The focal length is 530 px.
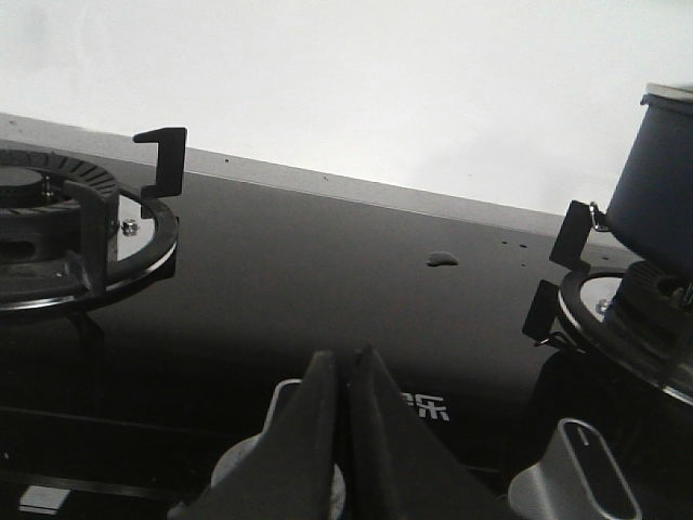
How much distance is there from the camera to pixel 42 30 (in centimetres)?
49.2

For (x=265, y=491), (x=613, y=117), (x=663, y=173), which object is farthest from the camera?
(x=613, y=117)

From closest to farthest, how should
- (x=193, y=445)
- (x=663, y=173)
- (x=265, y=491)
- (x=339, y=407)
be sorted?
1. (x=265, y=491)
2. (x=339, y=407)
3. (x=193, y=445)
4. (x=663, y=173)

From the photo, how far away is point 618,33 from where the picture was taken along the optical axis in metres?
0.526

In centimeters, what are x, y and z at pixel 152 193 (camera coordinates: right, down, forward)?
(-13.4, -3.1, 36.9)

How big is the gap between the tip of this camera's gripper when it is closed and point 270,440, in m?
0.039

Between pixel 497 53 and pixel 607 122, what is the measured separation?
141 mm

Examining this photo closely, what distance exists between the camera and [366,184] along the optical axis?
55.0 centimetres

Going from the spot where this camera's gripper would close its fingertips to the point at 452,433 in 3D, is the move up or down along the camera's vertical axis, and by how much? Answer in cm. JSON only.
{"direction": "down", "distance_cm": 5.0}

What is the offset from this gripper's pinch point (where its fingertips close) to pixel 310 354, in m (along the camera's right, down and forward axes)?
(-0.018, 0.024, 0.147)

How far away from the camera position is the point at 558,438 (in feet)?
0.606

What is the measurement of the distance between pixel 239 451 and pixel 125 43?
1.460 ft

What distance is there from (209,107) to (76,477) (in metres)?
0.410

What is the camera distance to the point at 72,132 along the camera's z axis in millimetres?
511

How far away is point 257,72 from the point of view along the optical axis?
0.518 metres

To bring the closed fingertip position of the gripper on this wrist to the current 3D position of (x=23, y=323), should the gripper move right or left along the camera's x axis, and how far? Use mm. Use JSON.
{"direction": "left", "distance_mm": 147}

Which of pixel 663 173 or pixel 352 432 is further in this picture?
pixel 663 173

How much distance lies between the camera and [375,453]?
77 mm

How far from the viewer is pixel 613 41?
1.736ft

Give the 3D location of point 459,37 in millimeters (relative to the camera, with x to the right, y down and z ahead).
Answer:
(109, -194, 519)

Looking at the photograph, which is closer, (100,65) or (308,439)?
(308,439)

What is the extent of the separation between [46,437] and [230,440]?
6.4 centimetres

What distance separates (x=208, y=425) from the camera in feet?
0.684

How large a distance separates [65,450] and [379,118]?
427mm

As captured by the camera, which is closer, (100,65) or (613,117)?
(100,65)

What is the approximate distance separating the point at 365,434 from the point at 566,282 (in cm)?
33.1

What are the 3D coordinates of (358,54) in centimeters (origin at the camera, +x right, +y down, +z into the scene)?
(1.1, -17.8, 51.8)
